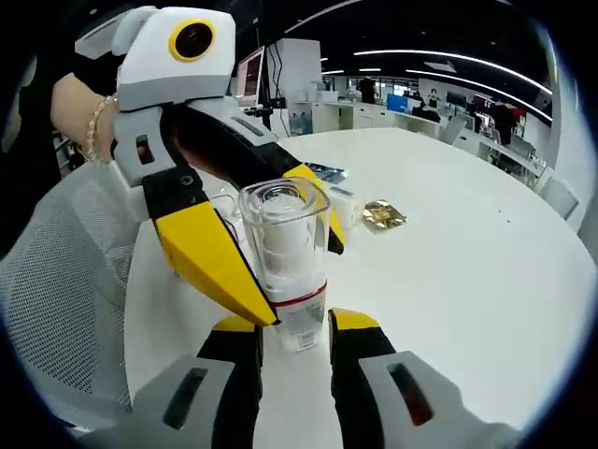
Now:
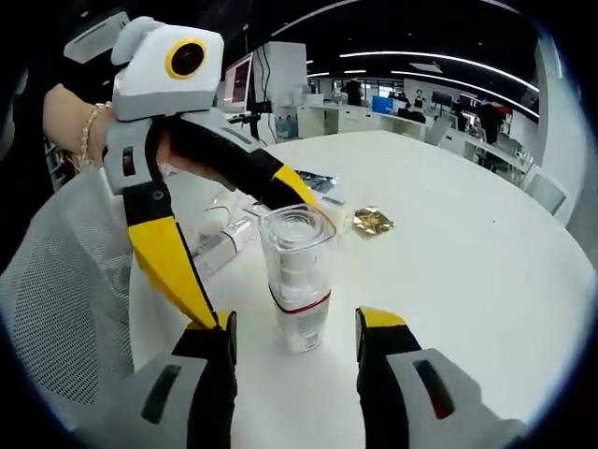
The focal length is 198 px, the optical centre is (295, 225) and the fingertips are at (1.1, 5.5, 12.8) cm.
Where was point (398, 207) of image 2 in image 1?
[410, 202]
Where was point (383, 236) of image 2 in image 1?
[394, 230]
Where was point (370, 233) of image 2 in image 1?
[380, 227]
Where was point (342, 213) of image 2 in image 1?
[351, 204]
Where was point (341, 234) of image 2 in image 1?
[349, 227]
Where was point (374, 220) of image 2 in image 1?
[385, 214]
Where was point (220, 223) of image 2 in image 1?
[224, 210]
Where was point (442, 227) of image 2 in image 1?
[455, 225]
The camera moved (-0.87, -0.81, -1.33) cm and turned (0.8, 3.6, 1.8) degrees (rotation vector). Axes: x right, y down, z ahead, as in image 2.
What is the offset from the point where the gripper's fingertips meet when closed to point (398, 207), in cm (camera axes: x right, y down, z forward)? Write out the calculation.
In image 1: (410, 202)
Lens distortion: too large to triangulate
Depth ≈ 31.0 cm
Right of the camera ≈ 17.8 cm
Down from the camera ≈ -3.1 cm
From the fingertips = (right, down, depth) − fingertips = (17.8, -3.1, 31.0) − (1.1, 5.5, 12.8) = (16.7, -8.6, 18.2) cm
If I closed now, would that point be between the fingertips? no
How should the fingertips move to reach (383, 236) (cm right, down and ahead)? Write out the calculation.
In image 1: (394, 230)
Lens distortion: small
Without the rotation = (394, 230) rotated by (-0.8, -3.6, -1.8) degrees = (379, 230)
Shift in y = 230 − 236 = -6 px, too small to triangulate
Depth ≈ 25.4 cm
Right of the camera ≈ 12.1 cm
Down from the camera ≈ 1.5 cm
From the fingertips = (right, down, depth) − fingertips = (12.1, 1.5, 25.4) − (1.1, 5.5, 12.8) = (11.0, -4.0, 12.6) cm
If I closed now, would that point be between the fingertips? no
